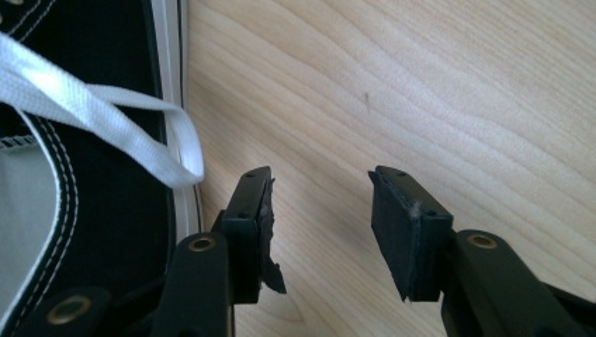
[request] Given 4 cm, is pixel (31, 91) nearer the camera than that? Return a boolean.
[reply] false
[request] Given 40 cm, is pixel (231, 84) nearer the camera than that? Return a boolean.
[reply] true
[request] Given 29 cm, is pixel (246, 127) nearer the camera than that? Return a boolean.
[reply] true
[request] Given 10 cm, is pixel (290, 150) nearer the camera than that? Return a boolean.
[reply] false
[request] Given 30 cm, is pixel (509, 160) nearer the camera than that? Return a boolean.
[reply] true
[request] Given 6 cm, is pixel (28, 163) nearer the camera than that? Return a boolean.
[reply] false
